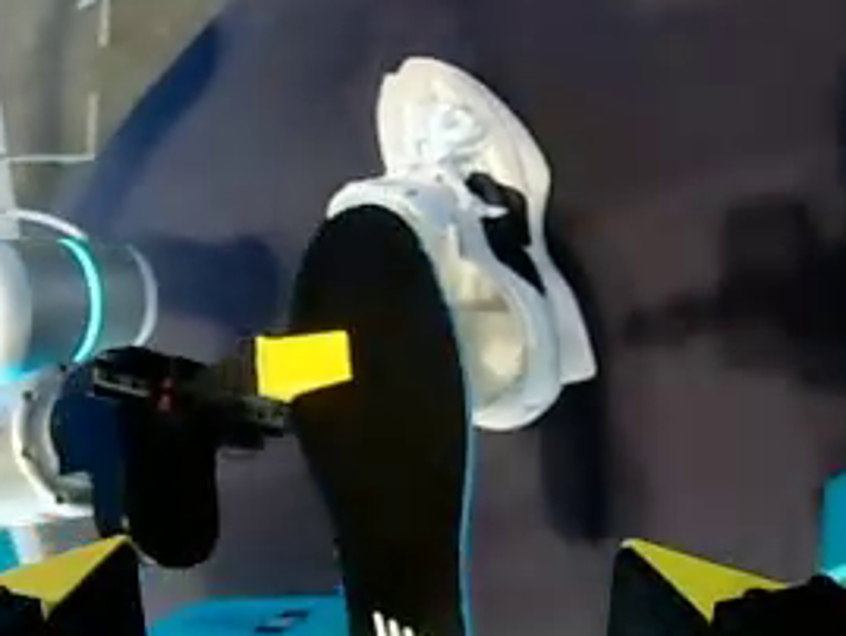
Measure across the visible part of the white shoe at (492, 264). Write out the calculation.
Physical size: about 26.6 cm
Edge pixels: (377, 97), (574, 381)
Apparent size = sqrt((574 - 377)^2 + (381 - 97)^2) = 346 px
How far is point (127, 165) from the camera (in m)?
0.822
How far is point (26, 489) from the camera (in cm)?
35.0
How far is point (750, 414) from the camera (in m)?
0.416
